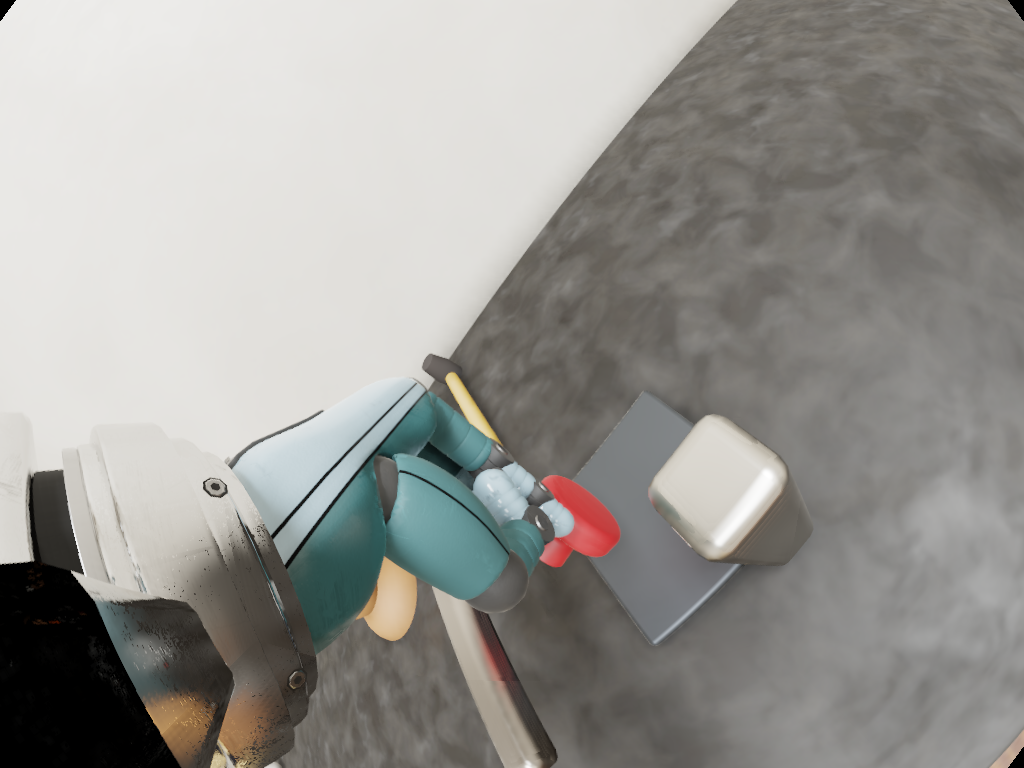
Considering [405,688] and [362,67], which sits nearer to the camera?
[405,688]

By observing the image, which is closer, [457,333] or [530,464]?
[530,464]

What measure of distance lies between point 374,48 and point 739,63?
0.480 m

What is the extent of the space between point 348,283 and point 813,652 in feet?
1.835

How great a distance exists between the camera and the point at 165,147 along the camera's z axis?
257mm

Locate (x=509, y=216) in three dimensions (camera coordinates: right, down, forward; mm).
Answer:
(-3, -233, 491)

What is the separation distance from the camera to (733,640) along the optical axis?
0.470ft

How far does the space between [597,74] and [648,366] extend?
0.480 metres

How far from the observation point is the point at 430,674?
284 millimetres

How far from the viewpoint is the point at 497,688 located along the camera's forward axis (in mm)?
132

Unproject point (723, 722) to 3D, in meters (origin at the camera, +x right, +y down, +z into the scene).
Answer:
(0.111, 0.178, 0.119)

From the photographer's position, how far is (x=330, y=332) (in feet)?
1.530

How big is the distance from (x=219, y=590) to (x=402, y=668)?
41.0 cm

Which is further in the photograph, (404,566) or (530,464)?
(530,464)

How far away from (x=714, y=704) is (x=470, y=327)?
492 millimetres

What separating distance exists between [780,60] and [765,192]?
0.898 feet

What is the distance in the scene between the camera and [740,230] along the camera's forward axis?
0.247 meters

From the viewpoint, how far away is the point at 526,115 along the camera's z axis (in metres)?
0.428

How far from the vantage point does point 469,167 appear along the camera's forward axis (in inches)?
17.26

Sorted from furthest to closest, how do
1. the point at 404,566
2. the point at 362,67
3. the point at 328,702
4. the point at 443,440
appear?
1. the point at 328,702
2. the point at 362,67
3. the point at 443,440
4. the point at 404,566

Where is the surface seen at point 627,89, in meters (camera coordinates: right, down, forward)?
(0.183, -0.466, 0.452)

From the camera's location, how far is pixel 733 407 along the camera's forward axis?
0.675 ft

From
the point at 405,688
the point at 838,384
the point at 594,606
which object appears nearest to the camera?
the point at 838,384
